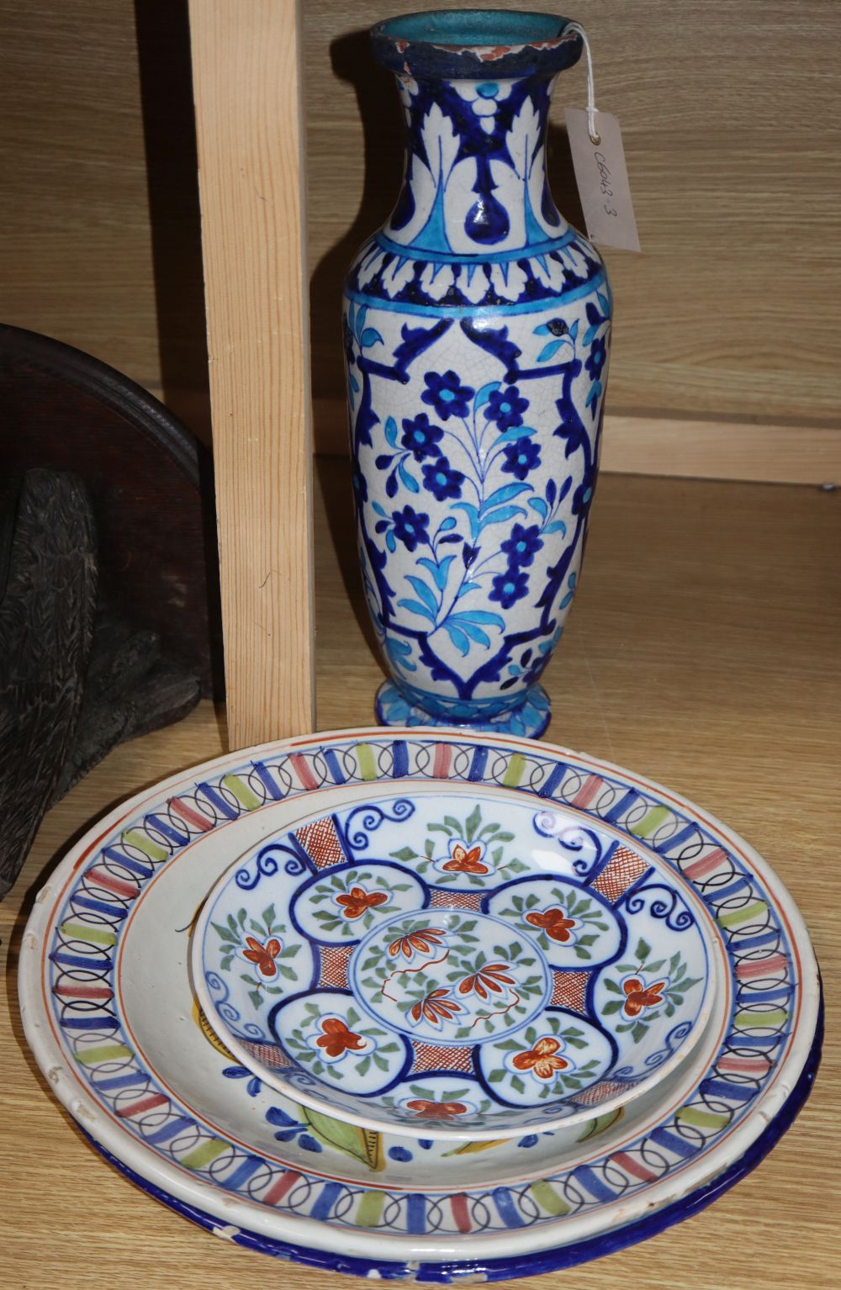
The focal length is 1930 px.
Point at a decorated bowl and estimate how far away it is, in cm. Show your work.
Location: (454, 963)
Edges: (191, 951), (713, 974)
Size in the image = √((713 - 191)² + (974 - 951)²) = 523 px
Real size ≈ 24.3 cm
Distance = focal length · real size / size in the image = 1930 · 24.3 / 523 = 89.7 cm
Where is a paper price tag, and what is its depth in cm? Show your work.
Location: (603, 179)
Edges: (582, 108), (621, 249)
Size in the image = √((621 - 582)² + (249 - 108)²) = 146 px
Real size ≈ 7.5 cm
Distance = focal length · real size / size in the image = 1930 · 7.5 / 146 = 99.1 cm
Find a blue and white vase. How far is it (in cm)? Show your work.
Location: (473, 376)
Edges: (473, 726), (478, 14)
Size in the image = √((478 - 473)² + (726 - 14)²) = 712 px
Real size ≈ 36.3 cm
Distance = focal length · real size / size in the image = 1930 · 36.3 / 712 = 98.4 cm
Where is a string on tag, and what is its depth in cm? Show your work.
Location: (589, 82)
Edges: (578, 22), (597, 146)
Size in the image = √((597 - 578)² + (146 - 22)²) = 125 px
Real size ≈ 6.4 cm
Distance = focal length · real size / size in the image = 1930 · 6.4 / 125 = 98.8 cm
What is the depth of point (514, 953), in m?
0.914
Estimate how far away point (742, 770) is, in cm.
107.9
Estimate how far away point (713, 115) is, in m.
1.278
